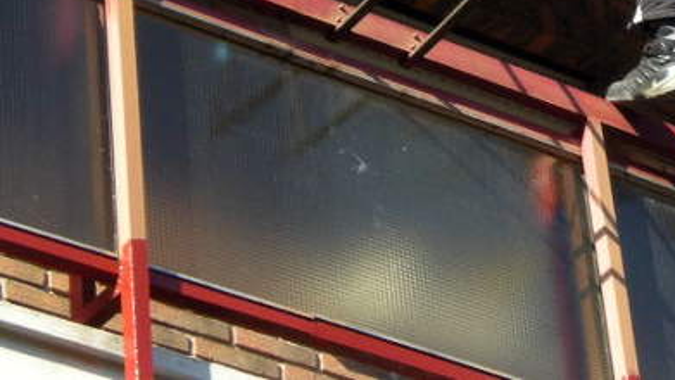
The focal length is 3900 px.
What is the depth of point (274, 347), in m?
9.153
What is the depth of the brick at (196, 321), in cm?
905.9
